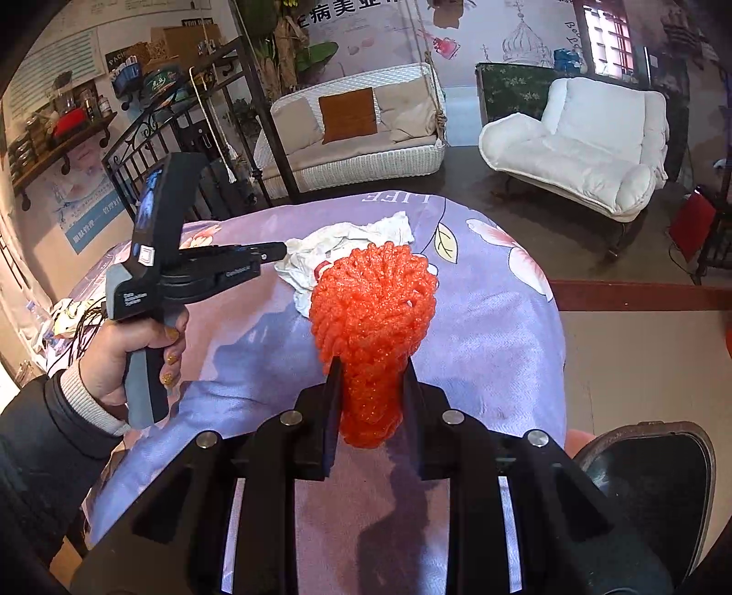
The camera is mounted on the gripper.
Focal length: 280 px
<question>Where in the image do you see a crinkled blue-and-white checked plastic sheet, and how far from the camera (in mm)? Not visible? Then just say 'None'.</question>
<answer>None</answer>
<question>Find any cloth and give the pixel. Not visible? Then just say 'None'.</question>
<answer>(494, 321)</answer>
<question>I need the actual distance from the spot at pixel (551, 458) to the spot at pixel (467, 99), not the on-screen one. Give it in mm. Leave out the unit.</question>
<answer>2506</answer>
